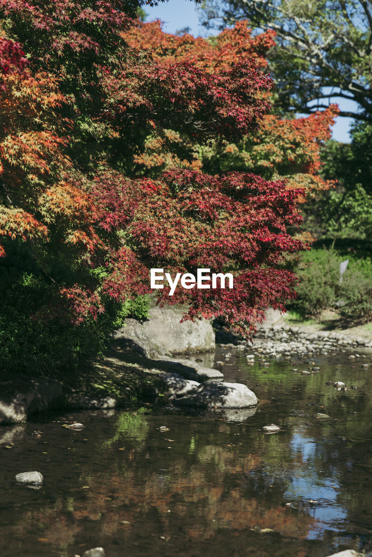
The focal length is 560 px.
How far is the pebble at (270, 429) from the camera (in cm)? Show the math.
Edges: (261, 429), (279, 427)
True size ≈ 29.4 cm
Size in the image = √((279 - 261)² + (429 - 427)²) = 18 px
Distance = focal length · true size / size in the image = 560 · 29.4 / 18 = 914.7 cm
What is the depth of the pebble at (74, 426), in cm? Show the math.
Edges: (62, 424), (84, 427)
True size ≈ 35.7 cm
Size in the image = √((84 - 62)² + (427 - 424)²) = 22 px
Distance = focal length · true size / size in the image = 560 · 35.7 / 22 = 908.7 cm
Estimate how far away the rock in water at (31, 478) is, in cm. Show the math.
Edges: (15, 477), (43, 477)
True size ≈ 32.1 cm
Size in the image = 43 - 15 = 28 px
Distance = focal length · true size / size in the image = 560 · 32.1 / 28 = 642.0 cm
